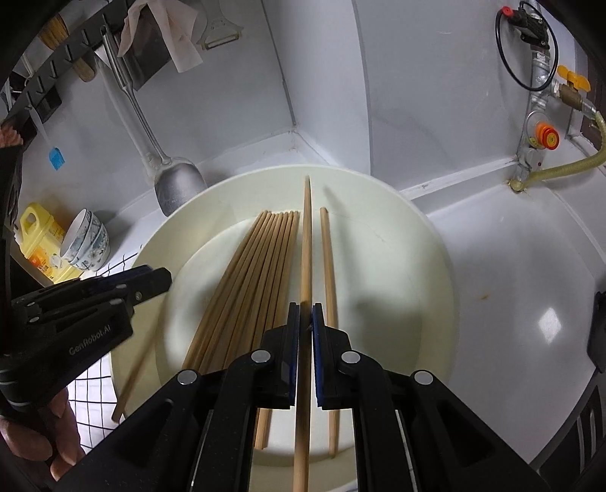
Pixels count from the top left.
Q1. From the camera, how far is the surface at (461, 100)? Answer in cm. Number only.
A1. 16.0

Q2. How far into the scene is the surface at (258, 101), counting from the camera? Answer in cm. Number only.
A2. 33.7

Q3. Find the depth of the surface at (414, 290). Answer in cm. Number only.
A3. 18.1

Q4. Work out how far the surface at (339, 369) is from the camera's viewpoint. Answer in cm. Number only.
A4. 7.4

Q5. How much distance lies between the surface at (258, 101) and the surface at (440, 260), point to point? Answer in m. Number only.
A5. 0.382

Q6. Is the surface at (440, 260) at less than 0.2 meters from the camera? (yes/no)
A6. yes

